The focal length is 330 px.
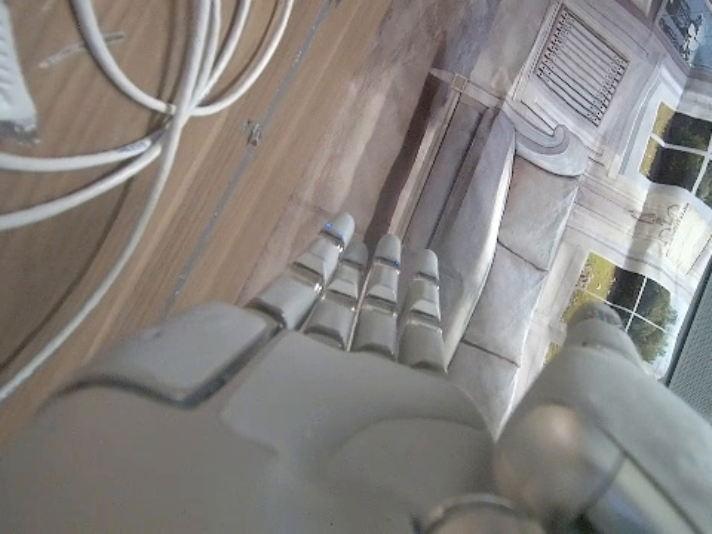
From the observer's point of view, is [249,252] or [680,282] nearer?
[249,252]

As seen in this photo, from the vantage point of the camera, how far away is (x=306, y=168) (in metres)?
0.610

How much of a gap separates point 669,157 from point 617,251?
0.225m

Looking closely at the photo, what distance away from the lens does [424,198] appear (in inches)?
23.62

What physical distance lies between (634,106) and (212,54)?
2.713 ft

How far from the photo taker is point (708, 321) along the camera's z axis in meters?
1.042

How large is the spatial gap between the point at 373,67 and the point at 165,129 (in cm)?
51.4

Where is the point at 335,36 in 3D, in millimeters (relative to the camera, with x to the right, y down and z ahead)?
(-22, -265, 427)

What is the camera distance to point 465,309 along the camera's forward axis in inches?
23.22

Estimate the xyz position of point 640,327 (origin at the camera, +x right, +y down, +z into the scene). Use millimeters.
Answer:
(582, 114, 601)

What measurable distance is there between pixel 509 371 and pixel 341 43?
0.578 metres

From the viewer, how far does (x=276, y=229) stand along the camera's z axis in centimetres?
60.6

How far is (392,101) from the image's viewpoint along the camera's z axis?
61.6cm

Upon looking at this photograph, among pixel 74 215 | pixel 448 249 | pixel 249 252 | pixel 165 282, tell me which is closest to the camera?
pixel 74 215

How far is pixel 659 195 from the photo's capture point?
62.0 cm

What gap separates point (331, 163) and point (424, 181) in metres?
0.172

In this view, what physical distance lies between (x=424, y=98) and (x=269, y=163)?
0.349m

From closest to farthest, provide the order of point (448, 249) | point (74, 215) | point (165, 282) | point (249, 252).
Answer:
point (74, 215) < point (165, 282) < point (249, 252) < point (448, 249)

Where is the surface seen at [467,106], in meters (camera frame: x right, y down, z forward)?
(0.210, -0.275, 0.597)

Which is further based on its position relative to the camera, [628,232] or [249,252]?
[628,232]

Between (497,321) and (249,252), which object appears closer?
(249,252)

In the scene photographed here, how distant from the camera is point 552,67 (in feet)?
1.999

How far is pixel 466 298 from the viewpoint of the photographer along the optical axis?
589mm
